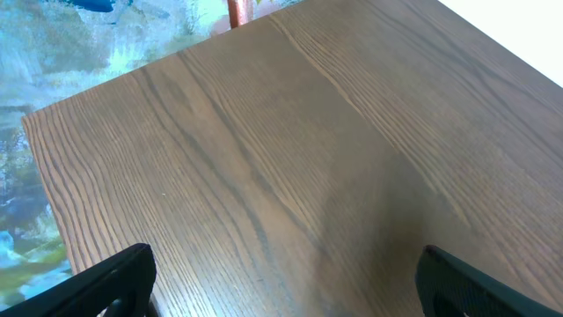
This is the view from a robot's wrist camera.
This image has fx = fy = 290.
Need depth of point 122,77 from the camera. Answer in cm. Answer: 49.2
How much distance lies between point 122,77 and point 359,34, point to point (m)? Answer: 0.443
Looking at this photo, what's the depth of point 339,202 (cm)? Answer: 39.5
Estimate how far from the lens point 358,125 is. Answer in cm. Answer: 45.5
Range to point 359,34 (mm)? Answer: 556
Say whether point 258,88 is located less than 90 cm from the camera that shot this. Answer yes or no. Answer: Yes.
